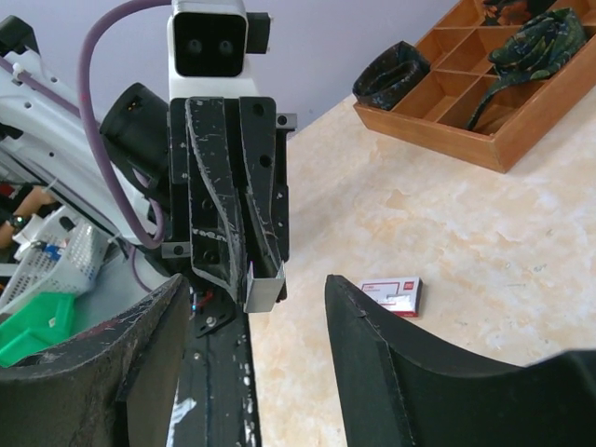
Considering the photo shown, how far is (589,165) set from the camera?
0.398 m

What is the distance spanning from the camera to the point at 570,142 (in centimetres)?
42.6

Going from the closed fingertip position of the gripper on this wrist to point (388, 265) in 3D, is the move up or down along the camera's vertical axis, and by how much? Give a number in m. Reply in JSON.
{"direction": "down", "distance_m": 0.026}

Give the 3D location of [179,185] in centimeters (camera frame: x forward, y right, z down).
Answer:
(23.9, -7.2, -2.3)

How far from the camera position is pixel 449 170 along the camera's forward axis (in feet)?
1.630

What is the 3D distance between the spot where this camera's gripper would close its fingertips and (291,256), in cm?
41.9

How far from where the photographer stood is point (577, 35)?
43.3 cm

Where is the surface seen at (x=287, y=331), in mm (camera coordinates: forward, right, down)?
(483, -14, 129)

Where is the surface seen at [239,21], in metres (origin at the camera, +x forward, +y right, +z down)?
(0.227, -0.033, -0.114)

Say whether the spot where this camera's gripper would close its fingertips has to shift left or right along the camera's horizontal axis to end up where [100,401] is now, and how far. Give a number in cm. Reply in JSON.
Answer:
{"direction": "left", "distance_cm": 1.9}

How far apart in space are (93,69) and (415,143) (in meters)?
0.559

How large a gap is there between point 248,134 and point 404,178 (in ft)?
1.158

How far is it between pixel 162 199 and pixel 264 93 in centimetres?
48.9

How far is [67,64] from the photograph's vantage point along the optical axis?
2.185 feet

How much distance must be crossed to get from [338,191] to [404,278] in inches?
8.38

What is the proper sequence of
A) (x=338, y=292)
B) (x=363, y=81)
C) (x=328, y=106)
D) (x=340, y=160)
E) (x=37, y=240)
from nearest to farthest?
1. (x=338, y=292)
2. (x=363, y=81)
3. (x=340, y=160)
4. (x=328, y=106)
5. (x=37, y=240)

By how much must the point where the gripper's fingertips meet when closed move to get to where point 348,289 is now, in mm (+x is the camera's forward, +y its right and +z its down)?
(-23, 30, -1)

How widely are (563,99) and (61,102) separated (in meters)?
0.504

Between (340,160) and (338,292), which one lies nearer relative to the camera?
(338,292)

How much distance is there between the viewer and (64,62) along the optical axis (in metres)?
0.664

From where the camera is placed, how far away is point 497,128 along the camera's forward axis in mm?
471

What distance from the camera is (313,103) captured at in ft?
2.650

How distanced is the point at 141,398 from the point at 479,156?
45.6 cm

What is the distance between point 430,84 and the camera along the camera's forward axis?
567 millimetres

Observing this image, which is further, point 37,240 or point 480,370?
point 37,240

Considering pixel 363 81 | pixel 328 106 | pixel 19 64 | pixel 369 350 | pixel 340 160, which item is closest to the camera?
pixel 369 350

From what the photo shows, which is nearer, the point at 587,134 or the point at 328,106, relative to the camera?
the point at 587,134
